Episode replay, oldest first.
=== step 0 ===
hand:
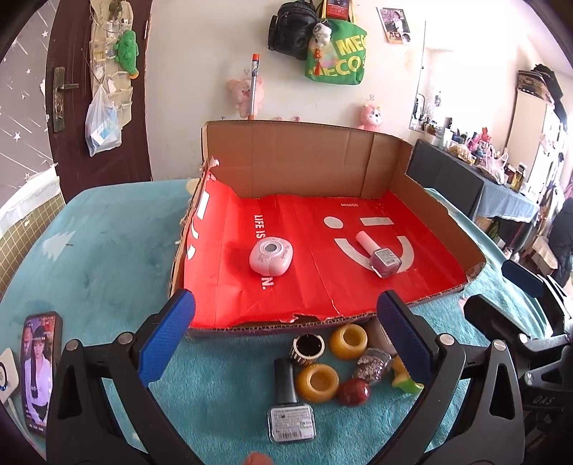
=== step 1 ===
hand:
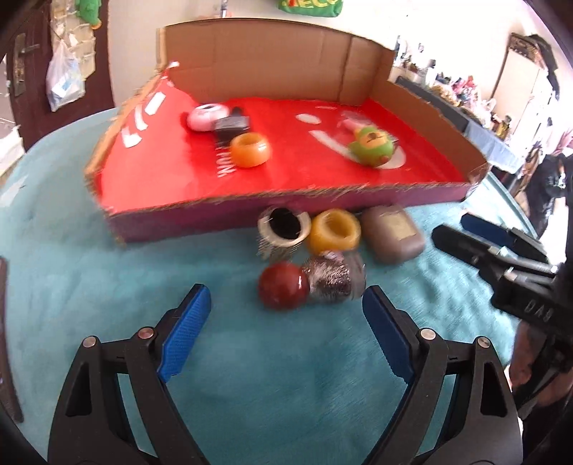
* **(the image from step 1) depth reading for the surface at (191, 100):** 260 mm
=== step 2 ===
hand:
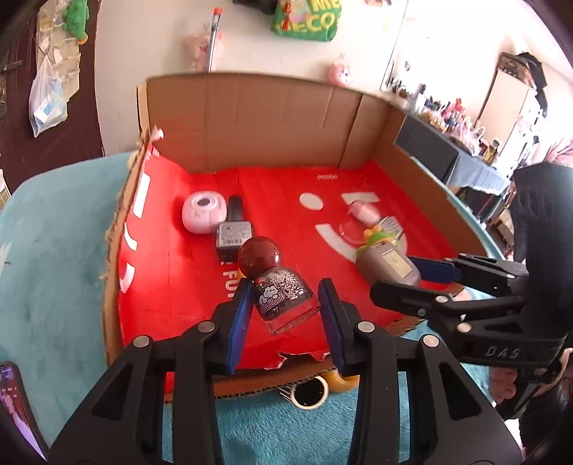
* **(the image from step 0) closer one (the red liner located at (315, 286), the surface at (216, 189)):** the red liner located at (315, 286)
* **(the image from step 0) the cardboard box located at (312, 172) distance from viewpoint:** 377 mm
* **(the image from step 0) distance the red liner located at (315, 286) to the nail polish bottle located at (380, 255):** 97 mm
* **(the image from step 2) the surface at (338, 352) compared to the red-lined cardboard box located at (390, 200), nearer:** the surface at (338, 352)
